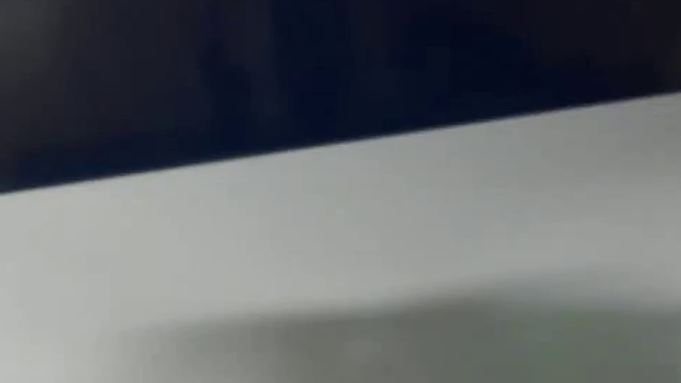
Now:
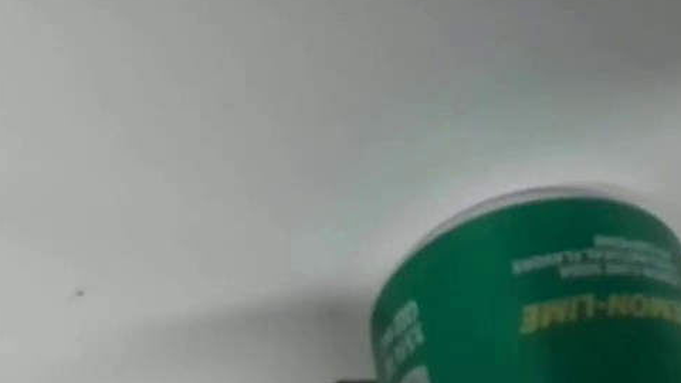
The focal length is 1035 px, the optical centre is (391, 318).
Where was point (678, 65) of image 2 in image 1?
out of view
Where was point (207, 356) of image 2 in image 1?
out of view
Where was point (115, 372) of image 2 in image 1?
out of view
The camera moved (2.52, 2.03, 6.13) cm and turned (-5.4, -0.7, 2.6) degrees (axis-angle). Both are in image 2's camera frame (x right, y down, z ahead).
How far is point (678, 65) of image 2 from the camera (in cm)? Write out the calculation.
Same point in image 1: out of view, so can't triangulate
Estimated depth ≈ 14.9 cm
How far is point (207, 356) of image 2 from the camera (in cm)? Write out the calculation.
Same point in image 1: out of view, so can't triangulate
Estimated depth ≈ 18.4 cm
